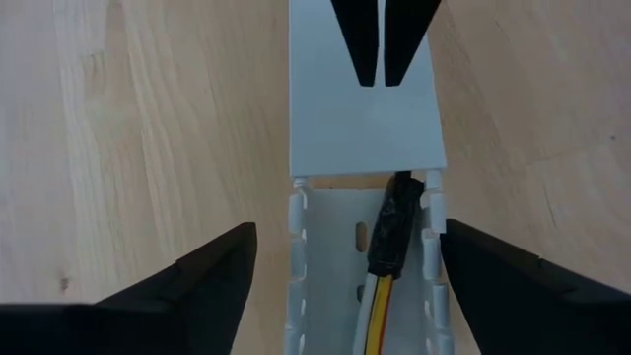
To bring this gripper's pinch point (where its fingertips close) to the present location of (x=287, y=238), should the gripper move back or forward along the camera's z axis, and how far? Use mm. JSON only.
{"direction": "forward", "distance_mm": 42}

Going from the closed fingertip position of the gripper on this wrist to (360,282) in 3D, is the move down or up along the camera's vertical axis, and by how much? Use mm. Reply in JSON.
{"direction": "down", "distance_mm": 26}

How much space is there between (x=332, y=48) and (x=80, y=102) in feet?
0.50

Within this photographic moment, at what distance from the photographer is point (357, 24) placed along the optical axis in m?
0.08

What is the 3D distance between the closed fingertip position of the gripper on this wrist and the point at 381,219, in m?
0.02

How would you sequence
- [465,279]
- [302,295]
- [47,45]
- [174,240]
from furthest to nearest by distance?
[47,45] → [174,240] → [302,295] → [465,279]

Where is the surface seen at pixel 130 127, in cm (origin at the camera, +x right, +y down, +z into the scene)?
(-10.2, -2.9, 17.2)

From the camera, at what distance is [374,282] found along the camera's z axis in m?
0.13

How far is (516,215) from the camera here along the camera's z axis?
0.14 meters

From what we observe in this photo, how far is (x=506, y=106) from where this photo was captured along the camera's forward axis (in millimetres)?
151

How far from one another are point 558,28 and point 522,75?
0.102ft

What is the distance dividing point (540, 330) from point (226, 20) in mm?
193

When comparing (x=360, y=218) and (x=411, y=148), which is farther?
(x=360, y=218)

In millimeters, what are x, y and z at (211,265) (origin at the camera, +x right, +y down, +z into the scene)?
(-24, 19, 71)

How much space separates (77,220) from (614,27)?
285 millimetres

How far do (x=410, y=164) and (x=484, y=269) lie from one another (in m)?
0.04

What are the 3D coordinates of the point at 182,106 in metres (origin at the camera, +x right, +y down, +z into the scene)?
(-0.073, -0.040, 0.171)

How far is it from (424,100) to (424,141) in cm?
1.5

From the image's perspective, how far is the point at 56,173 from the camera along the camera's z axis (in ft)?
0.56

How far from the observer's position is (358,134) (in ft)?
0.36

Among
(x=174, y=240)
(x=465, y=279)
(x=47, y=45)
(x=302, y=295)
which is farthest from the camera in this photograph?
(x=47, y=45)

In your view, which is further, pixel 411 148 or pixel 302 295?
pixel 302 295

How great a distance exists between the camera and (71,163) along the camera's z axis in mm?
172

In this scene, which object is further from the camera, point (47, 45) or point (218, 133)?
point (47, 45)

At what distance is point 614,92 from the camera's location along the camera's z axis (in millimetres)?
147

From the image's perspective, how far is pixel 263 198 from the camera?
0.16 meters

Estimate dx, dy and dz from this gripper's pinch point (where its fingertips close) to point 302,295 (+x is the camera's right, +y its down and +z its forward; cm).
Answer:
(-1.7, 2.9, 2.4)
